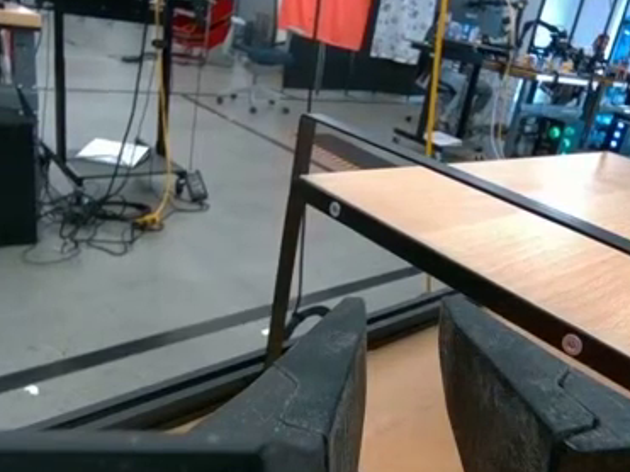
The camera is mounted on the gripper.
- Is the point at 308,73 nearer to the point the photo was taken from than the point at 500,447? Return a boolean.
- False
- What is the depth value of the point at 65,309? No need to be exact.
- About 6 feet
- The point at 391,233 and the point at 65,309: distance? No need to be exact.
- About 6 feet
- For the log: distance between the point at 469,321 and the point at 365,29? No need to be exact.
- About 16 feet
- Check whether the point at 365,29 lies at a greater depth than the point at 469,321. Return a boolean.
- True
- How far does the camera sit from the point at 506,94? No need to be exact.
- About 14 feet
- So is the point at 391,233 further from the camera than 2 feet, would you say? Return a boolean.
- False
